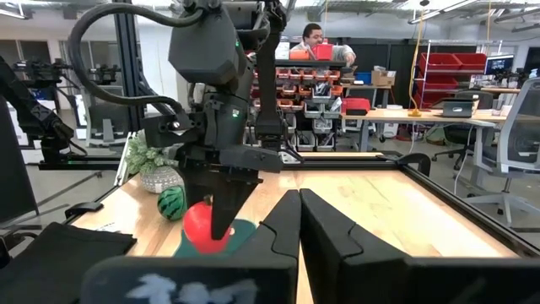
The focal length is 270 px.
the red fruit left or right of hand	left
end effector to the red fruit axial (meters)	0.176
vertical aim offset for the red fruit, gripper frame (meters; positive means down)	+0.130
